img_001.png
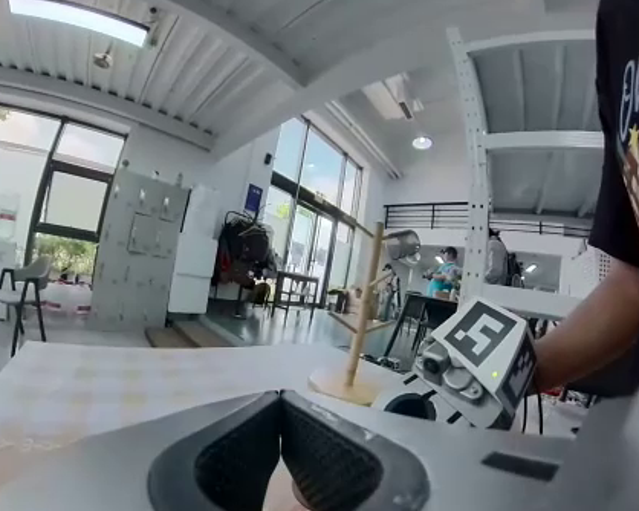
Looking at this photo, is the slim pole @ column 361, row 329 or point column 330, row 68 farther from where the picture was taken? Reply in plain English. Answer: Comparing the slim pole @ column 361, row 329 with point column 330, row 68, the object at greater depth is point column 330, row 68.
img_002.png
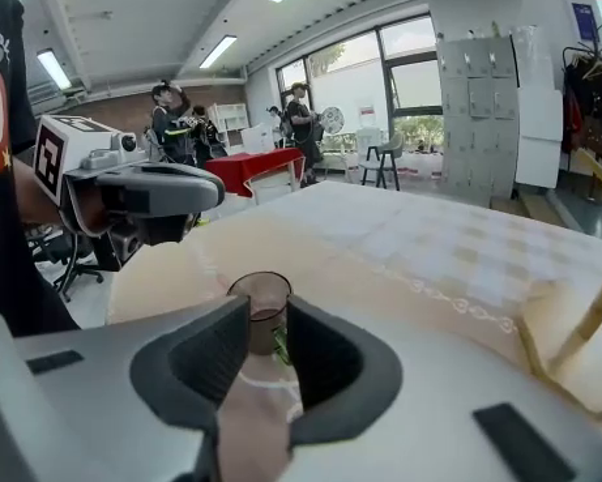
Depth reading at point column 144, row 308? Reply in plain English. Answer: Point column 144, row 308 appears at a camera distance of 0.20 meters.
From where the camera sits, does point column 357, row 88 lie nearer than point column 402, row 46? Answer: Nope
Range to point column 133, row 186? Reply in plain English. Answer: Looking through the camera, point column 133, row 186 is about 0.11 meters away.
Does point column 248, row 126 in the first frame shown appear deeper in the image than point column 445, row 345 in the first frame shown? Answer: Yep
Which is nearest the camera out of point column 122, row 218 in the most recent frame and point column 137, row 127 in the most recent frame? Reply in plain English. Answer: Comparing point column 122, row 218 in the most recent frame and point column 137, row 127 in the most recent frame, the smaller distance from the camera belongs to point column 122, row 218 in the most recent frame.
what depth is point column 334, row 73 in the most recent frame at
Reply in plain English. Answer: The range from the camera to point column 334, row 73 in the most recent frame is 2.94 meters.
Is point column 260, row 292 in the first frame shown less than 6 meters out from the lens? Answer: Yep
